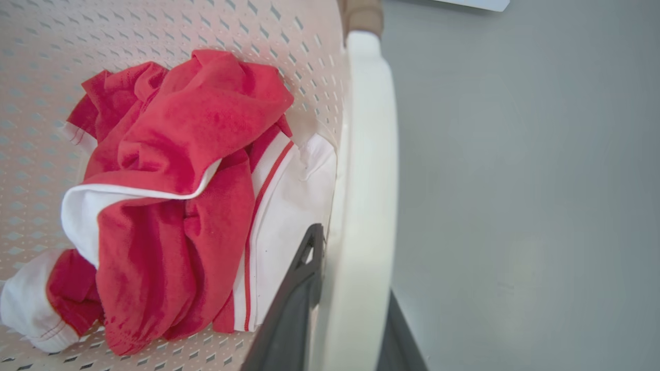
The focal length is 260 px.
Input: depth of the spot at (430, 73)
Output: 0.221 m
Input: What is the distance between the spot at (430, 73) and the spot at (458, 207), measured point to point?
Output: 0.118 m
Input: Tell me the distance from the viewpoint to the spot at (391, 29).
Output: 0.227 m
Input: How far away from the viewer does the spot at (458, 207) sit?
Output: 0.215 m
